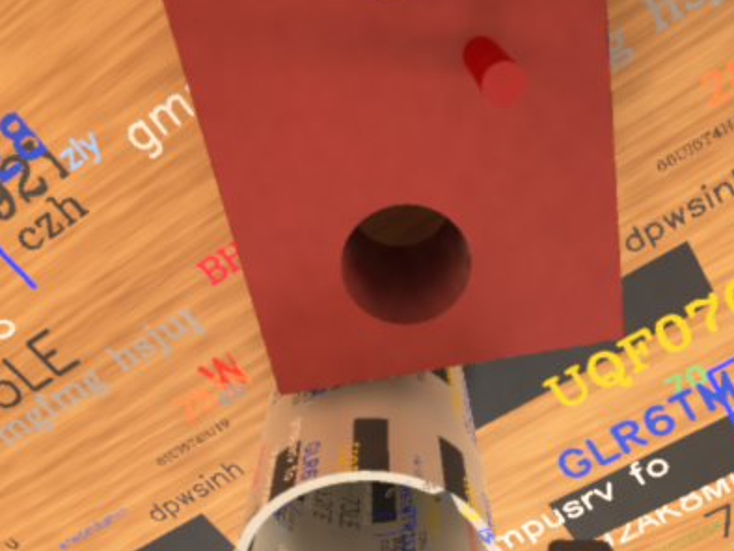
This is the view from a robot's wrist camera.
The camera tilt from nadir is 24°.
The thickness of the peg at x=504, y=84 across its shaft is 7 millimetres.
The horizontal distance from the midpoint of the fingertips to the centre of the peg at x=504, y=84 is 78 millimetres.
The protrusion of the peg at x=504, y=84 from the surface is 30 millimetres.
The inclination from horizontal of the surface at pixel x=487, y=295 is 0°.
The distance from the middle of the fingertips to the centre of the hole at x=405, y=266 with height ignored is 39 millimetres.
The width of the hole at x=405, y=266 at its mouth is 28 millimetres.
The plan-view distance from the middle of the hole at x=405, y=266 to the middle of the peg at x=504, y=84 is 45 millimetres.
